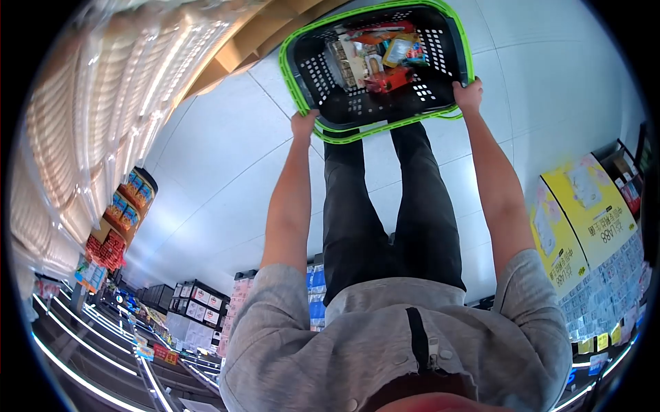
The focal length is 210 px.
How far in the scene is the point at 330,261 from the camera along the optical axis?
1.736 ft

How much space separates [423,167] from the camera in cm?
59.6

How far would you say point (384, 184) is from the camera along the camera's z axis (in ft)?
4.146

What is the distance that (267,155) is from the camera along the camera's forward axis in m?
1.260

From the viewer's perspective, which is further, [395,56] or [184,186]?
[184,186]

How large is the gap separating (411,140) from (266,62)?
2.499 ft

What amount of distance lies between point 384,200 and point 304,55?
99.2cm

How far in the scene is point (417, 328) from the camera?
20.8cm

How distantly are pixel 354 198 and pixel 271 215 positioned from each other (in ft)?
1.008

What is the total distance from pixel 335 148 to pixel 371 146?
0.413 metres

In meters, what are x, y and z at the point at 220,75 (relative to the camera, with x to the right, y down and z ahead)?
(-0.382, -0.465, 0.526)

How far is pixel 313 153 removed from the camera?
1.173 metres

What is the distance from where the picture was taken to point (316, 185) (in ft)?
3.931

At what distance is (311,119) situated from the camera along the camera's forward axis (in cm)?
50.0

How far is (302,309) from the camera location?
264 mm

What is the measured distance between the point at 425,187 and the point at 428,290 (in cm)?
29.5

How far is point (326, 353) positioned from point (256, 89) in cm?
113.0

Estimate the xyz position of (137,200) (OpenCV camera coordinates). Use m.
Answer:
(-1.631, -0.107, 1.189)

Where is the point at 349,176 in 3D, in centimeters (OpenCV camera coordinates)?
(4.9, -11.5, 66.2)
